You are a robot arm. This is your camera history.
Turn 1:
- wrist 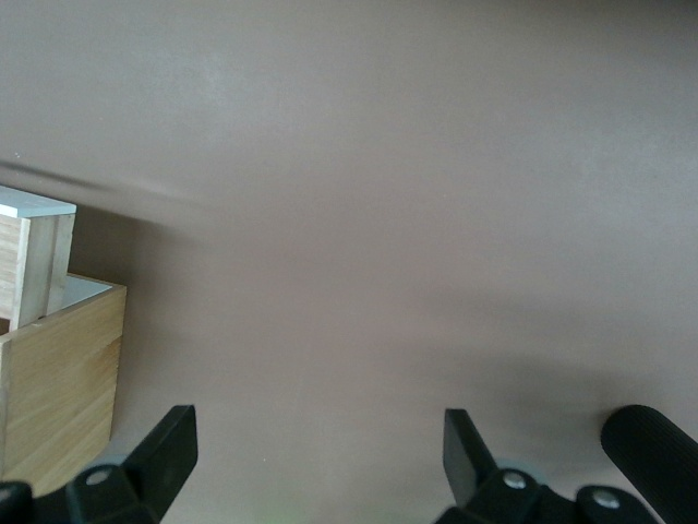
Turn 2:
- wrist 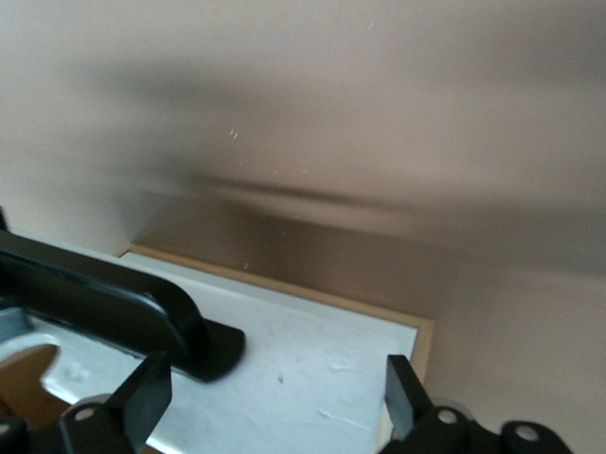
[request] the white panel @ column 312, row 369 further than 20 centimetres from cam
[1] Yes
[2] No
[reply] [1] Yes
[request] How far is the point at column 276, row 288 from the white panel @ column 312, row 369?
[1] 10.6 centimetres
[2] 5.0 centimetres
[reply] [1] 10.6 centimetres
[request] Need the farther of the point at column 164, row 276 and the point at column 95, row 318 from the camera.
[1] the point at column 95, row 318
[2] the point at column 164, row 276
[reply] [2] the point at column 164, row 276
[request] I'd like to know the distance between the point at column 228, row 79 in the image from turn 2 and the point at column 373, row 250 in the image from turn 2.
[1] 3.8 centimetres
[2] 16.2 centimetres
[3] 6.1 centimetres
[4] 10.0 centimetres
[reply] [2] 16.2 centimetres
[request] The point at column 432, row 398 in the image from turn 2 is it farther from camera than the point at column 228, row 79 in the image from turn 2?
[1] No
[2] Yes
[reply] [2] Yes
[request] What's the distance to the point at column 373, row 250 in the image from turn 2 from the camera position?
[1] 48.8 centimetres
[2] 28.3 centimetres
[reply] [2] 28.3 centimetres
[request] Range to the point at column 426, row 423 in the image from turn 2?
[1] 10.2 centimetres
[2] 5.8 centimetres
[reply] [1] 10.2 centimetres
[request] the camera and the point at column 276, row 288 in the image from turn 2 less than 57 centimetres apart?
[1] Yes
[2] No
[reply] [1] Yes
